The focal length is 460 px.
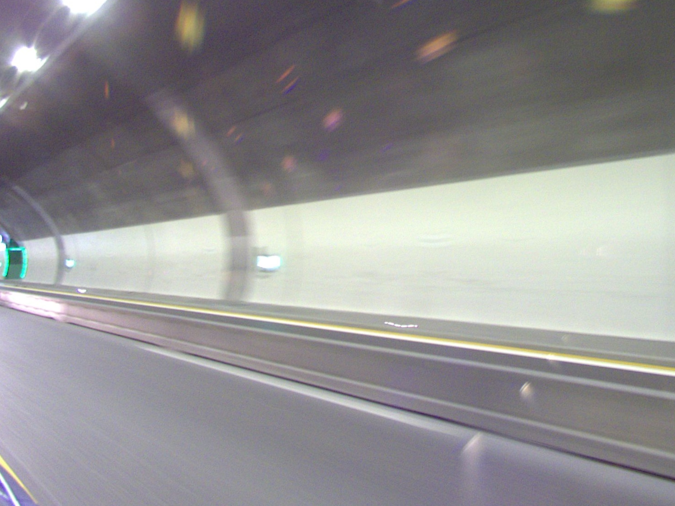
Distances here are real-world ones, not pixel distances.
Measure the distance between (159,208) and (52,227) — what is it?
14.9m

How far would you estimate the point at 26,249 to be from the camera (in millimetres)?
35852

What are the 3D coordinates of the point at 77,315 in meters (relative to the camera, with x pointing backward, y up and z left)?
(-11.31, -1.45, 6.15)

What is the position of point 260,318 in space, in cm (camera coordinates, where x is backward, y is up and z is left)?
(-1166, -158, 191)

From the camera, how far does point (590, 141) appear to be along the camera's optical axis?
7839 mm

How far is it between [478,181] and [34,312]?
12.7 meters

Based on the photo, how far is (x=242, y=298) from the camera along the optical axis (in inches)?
610

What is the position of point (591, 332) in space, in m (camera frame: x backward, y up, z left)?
(-7.79, -1.36, -4.46)

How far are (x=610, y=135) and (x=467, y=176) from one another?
9.25ft

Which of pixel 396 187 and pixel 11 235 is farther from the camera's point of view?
pixel 11 235

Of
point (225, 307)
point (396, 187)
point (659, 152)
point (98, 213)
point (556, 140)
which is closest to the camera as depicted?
point (659, 152)

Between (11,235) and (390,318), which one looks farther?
(11,235)

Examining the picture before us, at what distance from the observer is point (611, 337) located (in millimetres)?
7292

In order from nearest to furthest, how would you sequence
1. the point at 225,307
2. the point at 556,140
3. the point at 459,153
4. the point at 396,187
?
the point at 556,140 → the point at 459,153 → the point at 396,187 → the point at 225,307

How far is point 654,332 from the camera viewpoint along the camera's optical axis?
281 inches

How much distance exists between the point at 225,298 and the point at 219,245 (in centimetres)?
206

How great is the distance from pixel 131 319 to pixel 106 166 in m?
13.1

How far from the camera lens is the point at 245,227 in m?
15.7

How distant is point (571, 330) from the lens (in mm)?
8016

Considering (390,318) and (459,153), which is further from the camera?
(390,318)

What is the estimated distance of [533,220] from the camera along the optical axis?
8811 mm

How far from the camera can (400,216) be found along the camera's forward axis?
1111 centimetres

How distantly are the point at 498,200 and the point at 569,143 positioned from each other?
1754 millimetres
